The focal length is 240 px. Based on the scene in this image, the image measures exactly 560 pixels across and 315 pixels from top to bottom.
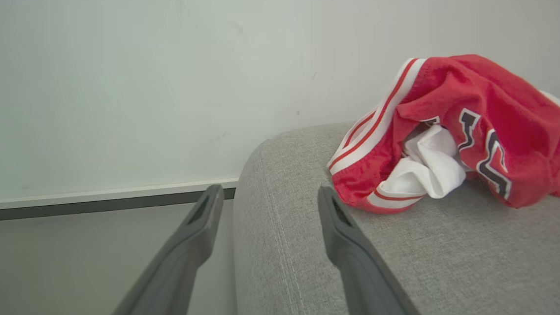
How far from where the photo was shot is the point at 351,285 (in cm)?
7.0

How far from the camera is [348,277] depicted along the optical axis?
0.072 metres

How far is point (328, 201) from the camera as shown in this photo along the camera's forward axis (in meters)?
0.095

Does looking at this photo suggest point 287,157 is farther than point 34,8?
No

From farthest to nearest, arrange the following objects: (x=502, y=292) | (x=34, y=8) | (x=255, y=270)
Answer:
(x=34, y=8), (x=255, y=270), (x=502, y=292)

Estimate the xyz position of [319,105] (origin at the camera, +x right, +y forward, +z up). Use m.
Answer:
(0.095, 0.592, 0.126)

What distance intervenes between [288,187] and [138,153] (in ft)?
1.553

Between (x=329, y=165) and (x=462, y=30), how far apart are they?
1.860ft

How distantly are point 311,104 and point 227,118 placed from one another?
0.202m

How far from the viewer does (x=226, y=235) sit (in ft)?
1.888

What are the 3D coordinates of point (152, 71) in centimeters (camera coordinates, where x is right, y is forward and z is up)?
(-25.1, 47.7, 17.0)

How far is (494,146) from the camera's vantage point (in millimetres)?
152

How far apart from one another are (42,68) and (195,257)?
1.909 ft

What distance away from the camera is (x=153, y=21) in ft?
1.431

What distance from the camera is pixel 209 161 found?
24.11 inches

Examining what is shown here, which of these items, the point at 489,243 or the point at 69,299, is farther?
the point at 69,299

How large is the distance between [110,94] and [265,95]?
1.049 feet

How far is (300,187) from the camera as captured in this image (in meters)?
0.235

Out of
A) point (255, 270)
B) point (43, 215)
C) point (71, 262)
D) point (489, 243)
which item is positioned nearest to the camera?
point (489, 243)

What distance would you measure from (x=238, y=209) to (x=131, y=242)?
1.366 ft

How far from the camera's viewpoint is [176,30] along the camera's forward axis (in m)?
0.450

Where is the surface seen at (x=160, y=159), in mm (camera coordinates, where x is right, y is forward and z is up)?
(-295, 580, -4)

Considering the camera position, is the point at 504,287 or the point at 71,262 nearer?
the point at 504,287
